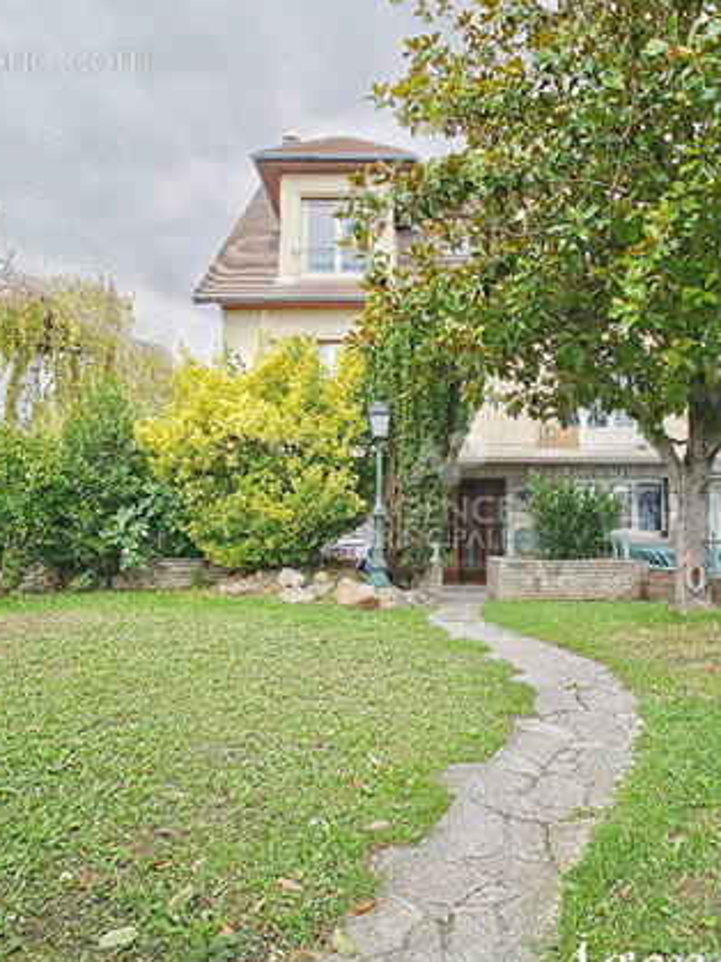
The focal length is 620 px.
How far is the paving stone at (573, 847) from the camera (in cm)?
285.5
